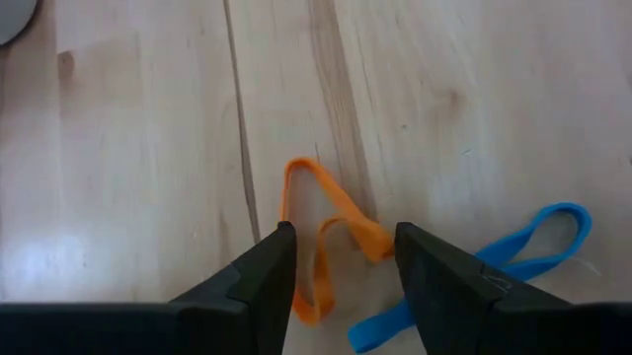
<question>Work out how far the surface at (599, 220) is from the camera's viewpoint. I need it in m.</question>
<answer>0.097 meters.</answer>
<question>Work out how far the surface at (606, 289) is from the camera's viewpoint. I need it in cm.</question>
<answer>9.4 centimeters.</answer>
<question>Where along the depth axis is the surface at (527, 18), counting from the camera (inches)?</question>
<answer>4.3 inches.</answer>
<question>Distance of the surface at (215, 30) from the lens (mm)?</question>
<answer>131 millimeters.</answer>
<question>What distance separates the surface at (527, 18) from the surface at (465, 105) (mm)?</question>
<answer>37 millimeters.</answer>
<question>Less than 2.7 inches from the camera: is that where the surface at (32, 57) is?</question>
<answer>No.</answer>
